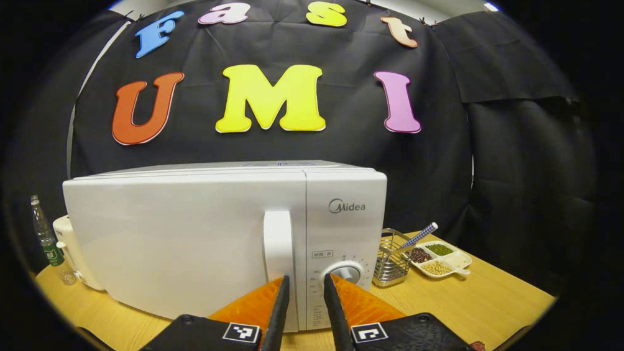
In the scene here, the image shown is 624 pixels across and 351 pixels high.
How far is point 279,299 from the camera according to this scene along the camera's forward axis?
0.10 meters

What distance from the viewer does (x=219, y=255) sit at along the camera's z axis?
0.458ft

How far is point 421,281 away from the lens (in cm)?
28.3

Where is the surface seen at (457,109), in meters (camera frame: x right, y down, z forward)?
(0.618, -0.333, 0.632)

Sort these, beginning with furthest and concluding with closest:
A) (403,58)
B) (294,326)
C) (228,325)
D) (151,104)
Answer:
(403,58), (151,104), (294,326), (228,325)

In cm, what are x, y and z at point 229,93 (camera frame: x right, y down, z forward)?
(-25.9, -30.1, 54.3)

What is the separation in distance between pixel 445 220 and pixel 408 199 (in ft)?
0.76

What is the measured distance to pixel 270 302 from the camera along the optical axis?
9.9 cm

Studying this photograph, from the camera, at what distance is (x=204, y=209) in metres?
0.14

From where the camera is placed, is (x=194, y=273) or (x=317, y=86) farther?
(x=317, y=86)

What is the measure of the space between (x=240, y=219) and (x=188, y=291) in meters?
0.11

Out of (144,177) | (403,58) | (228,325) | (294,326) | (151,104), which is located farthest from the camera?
(403,58)

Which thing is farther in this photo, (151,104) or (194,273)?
(151,104)

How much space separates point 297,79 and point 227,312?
675 mm

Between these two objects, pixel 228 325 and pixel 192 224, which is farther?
pixel 192 224

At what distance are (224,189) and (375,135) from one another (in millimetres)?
550

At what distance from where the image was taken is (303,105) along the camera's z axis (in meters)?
0.59

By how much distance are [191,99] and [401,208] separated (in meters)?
0.80

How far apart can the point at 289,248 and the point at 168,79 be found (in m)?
0.74

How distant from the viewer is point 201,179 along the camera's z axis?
5.34 inches

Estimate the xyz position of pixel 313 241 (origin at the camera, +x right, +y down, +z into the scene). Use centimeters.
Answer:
(0.1, 5.9, 14.9)

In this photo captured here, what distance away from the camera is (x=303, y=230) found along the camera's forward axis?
0.15 m

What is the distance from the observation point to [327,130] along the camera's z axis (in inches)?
23.27
